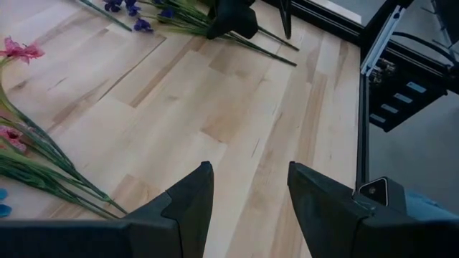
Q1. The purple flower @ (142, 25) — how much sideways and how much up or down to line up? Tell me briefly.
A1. 16.3 cm left and 9.1 cm up should do it.

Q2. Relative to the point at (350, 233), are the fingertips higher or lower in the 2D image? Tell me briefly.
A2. In the 2D image, the fingertips appear higher than the point at (350, 233).

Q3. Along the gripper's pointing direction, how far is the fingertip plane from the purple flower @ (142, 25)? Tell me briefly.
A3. 33.3 cm from the fingertips.

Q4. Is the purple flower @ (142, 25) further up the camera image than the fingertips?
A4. Yes.

